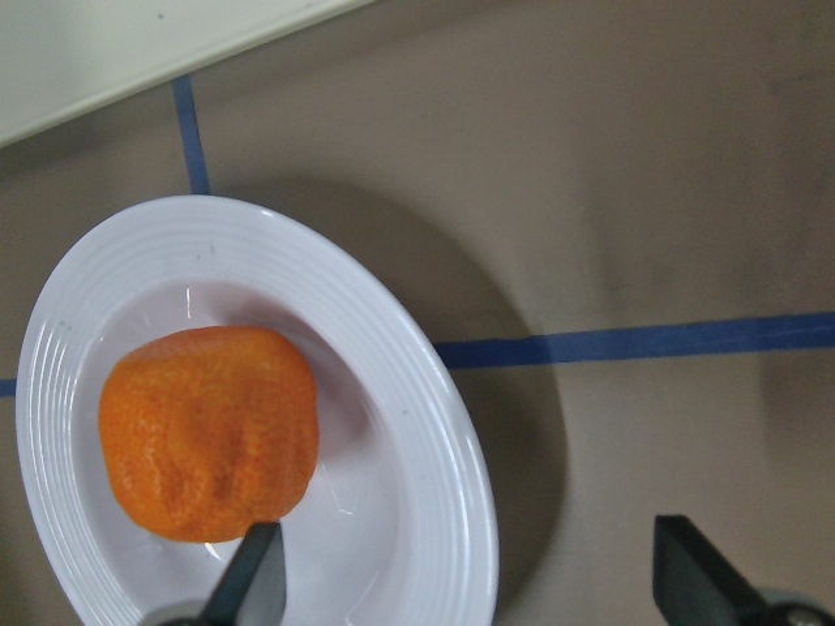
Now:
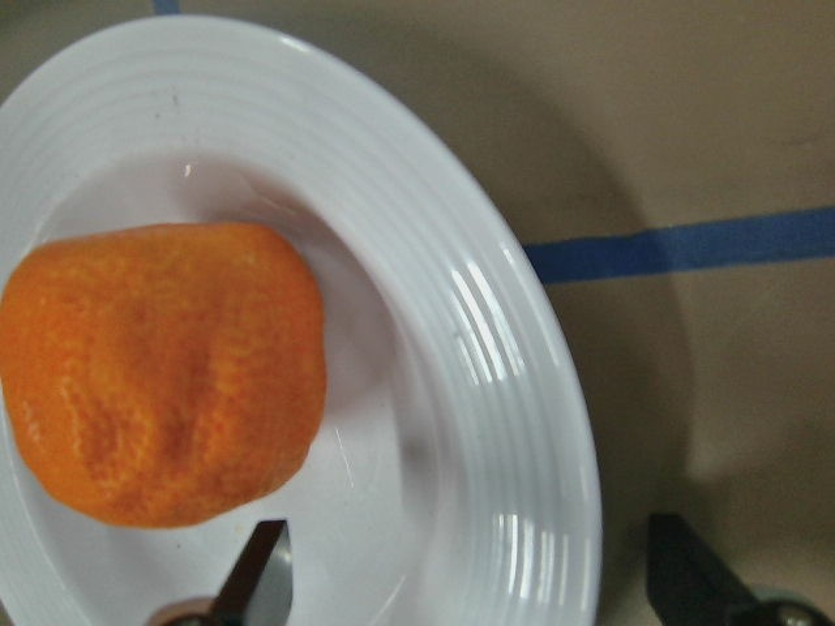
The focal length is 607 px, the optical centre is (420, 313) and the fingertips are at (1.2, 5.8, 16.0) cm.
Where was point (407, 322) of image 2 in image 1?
[372, 400]
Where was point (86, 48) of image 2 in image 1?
[146, 209]
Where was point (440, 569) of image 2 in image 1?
[400, 566]
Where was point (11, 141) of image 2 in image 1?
[83, 265]
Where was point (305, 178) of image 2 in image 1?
[302, 305]
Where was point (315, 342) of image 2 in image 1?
[311, 415]
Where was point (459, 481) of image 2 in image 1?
[410, 506]
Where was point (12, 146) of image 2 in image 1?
[85, 268]
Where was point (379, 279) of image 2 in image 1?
[352, 371]
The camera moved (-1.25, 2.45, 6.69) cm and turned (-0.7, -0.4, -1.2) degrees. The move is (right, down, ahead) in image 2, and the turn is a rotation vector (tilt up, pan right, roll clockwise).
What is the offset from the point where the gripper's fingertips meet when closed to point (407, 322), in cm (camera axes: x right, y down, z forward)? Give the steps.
Match in image 1: (372, 400)
Lens distortion: small
With the camera's turn undone = (372, 400) rotated by (0.7, 0.4, 1.2) degrees = (375, 391)
Disparity in y = 391 - 322 = 69 px
Pixels from centre = 391 - 313 = 78 px
Depth = (focal length * move down - pixels from centre * move ahead) / disparity = (607 * 2.45 - 78 * 6.69) / 69 = (1487.15 - 521.82) / 69 = 965.33 / 69 = 14.0 cm
Right of the camera = (x - centre x) * depth / focal length = (407 - 420) * 14.0 / 607 = -0.3 cm
Down from the camera = (y - centre y) * depth / focal length = (322 - 313) * 14.0 / 607 = 0.2 cm
From the fingertips = (right, down, depth) - fingertips = (-0.3, 0.2, 14.0) - (1.2, 5.8, 16.0) = (-1.5, -5.6, -2.0) cm
Between the fingers? no
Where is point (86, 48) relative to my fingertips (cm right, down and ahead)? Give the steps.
Match in image 1: (146, 209)
Lens distortion: small
With the camera's turn undone = (146, 209) rotated by (0.7, 0.4, 1.2) degrees = (153, 196)
Disparity in y = 196 - 48 = 148 px
Pixels from centre = 196 - 313 = -117 px
Depth = (focal length * move down - pixels from centre * move ahead) / disparity = (607 * 2.45 - (-117) * 6.69) / 148 = (1487.15 - (-782.73)) / 148 = 2269.88 / 148 = 15.3 cm
Right of the camera = (x - centre x) * depth / focal length = (86 - 420) * 15.3 / 607 = -8.4 cm
Down from the camera = (y - centre y) * depth / focal length = (48 - 313) * 15.3 / 607 = -6.7 cm
From the fingertips = (right, down, depth) - fingertips = (-8.4, -6.7, 15.3) - (1.2, 5.8, 16.0) = (-9.6, -12.5, -0.7) cm
Between the fingers? no
